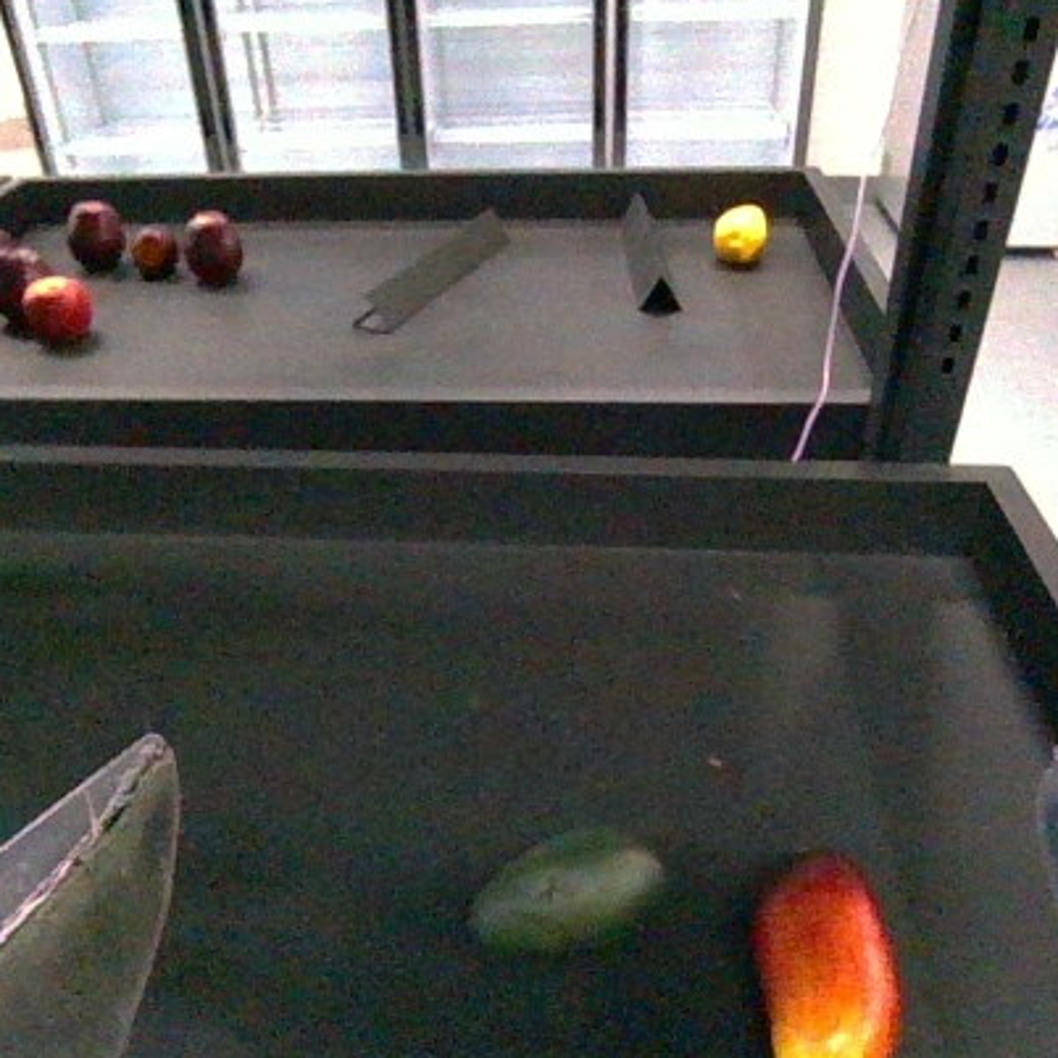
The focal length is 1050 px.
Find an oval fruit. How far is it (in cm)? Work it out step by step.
Position in the image: (830, 972)
Opposite edges: (761, 988), (896, 964)
Size in the image = √((896 - 761)² + (988 - 964)²) = 137 px
Real size ≈ 6.2 cm
Distance = focal length × real size / size in the image = 1050 × 6.2 / 137 = 47.5 cm
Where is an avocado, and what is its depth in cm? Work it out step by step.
Position in the image: (572, 890)
Opposite edges: (485, 941), (647, 847)
Size in the image = √((647 - 485)² + (941 - 847)²) = 187 px
Real size ≈ 9.2 cm
Distance = focal length × real size / size in the image = 1050 × 9.2 / 187 = 51.7 cm
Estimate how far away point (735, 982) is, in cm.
50.8
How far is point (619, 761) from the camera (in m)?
0.638
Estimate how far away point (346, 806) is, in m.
0.609
